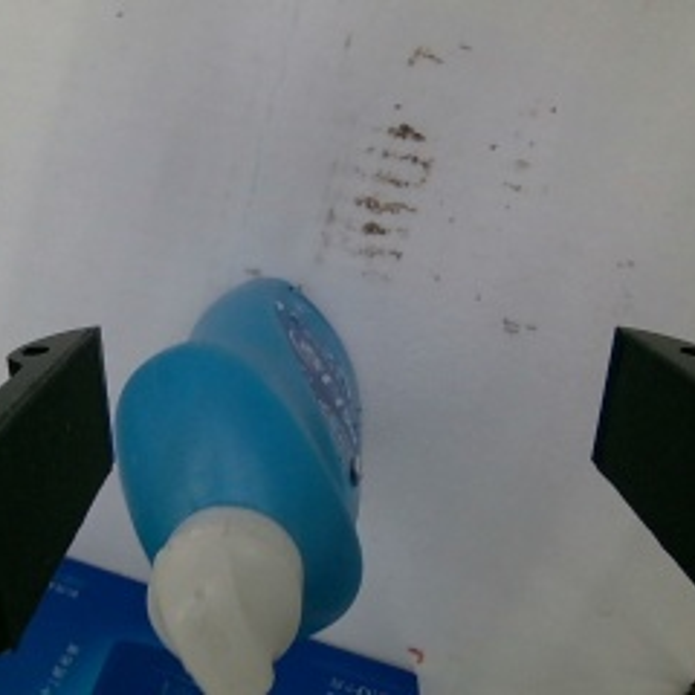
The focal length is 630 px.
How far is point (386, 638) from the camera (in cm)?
34.7
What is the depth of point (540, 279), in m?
0.298
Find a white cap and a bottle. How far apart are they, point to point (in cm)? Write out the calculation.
White cap: pixel (227, 563), depth ≈ 12.5 cm
Bottle: pixel (241, 412), depth ≈ 15.3 cm
Difference across the image ≈ 2.7 cm
Depth difference = 15.3 - 12.5 = 2.8 cm
Distance = sqrt(difference across the image^2 + depth difference^2) = sqrt(2.7^2 + 2.8^2) = 3.9 cm
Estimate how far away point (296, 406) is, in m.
0.169
